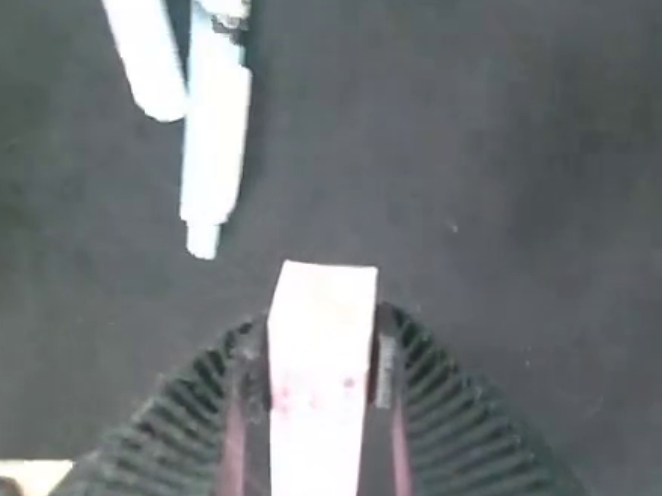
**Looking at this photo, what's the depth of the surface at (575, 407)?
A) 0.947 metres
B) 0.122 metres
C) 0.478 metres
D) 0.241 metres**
D)

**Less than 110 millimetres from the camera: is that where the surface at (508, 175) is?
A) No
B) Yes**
A)

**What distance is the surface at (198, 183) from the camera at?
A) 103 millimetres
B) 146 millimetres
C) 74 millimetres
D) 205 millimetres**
D)

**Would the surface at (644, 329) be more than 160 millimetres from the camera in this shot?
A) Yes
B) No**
A)

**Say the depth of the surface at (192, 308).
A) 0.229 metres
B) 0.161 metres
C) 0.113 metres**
A)

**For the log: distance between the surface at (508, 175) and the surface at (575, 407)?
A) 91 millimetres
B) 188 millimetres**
A)

